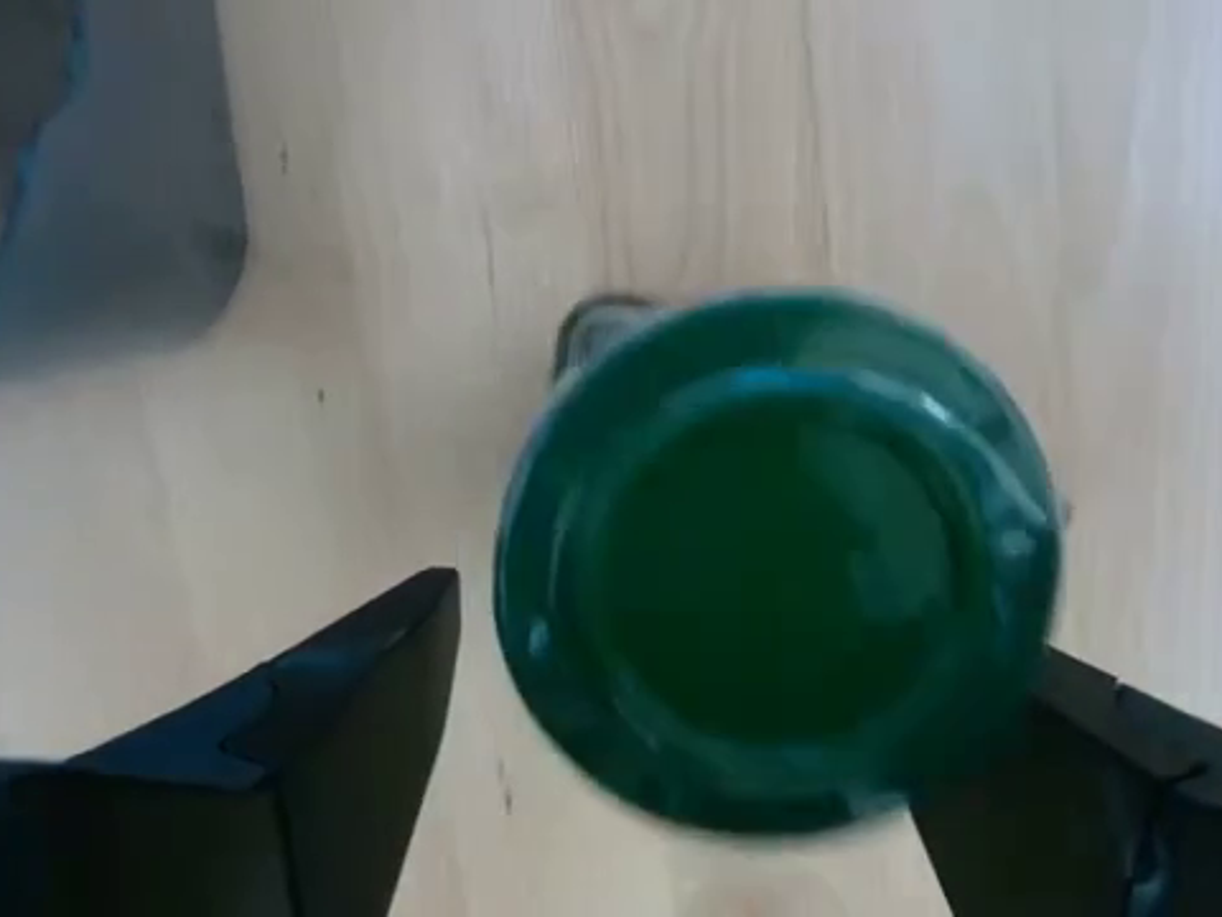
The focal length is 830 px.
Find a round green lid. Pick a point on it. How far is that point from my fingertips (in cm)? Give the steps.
Where the fingertips would meet: at (661, 613), depth ≈ 11.0 cm
Round green lid: at (775, 561), depth ≈ 6.4 cm
Forward = object depth - fingertip depth = 6.4 - 11.0 = -4.6 cm
Right of the fingertips ≈ 0.5 cm
Down from the fingertips ≈ -1.2 cm
Total distance = √(forward² + right² + down²) = √((-4.6)² + 0.5² + (-1.2)²) = 4.8 cm
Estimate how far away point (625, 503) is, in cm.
6.4
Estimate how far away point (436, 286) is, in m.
0.159
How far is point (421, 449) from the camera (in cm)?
16.4
